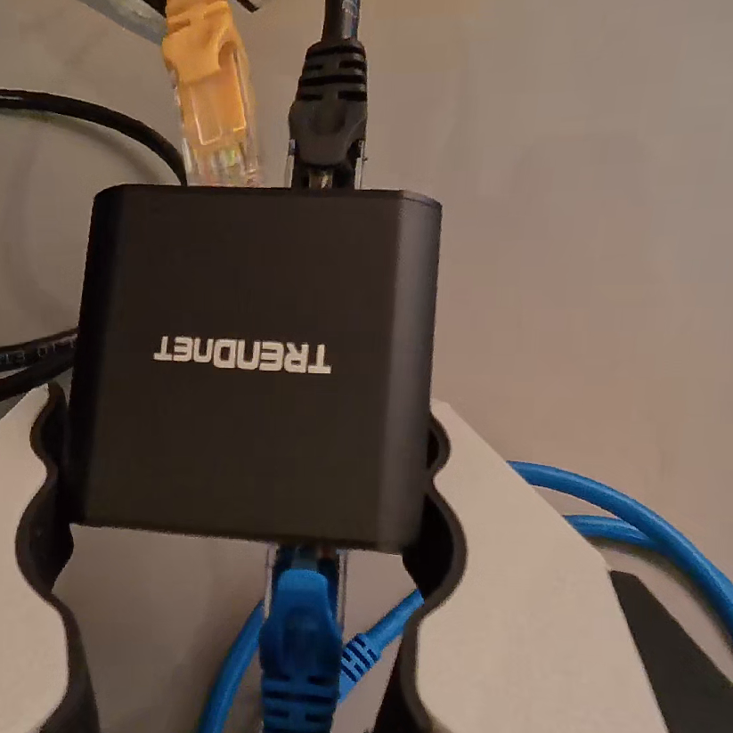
I need to know if the grey table at (x=680, y=132) is closer than 50 cm to the camera.
(A) Yes (B) No
A
I need to know if the black switch at (x=256, y=316) is closer than 4 cm to the camera.
(A) Yes (B) No
B
I need to know if the spot at (x=201, y=619) is closer than 33 cm to the camera.
(A) Yes (B) No
A
I need to know if the spot at (x=316, y=82) is closer than 20 cm to the camera.
(A) Yes (B) No
A
I need to know if the spot at (x=19, y=661) is closer than 10 cm to the camera.
(A) No (B) Yes
B
I need to know if the spot at (x=86, y=453) is closer than 6 cm to the camera.
(A) Yes (B) No
B
From the camera, how far is the spot at (x=311, y=567)?
(A) 5.1 cm (B) 9.6 cm
B
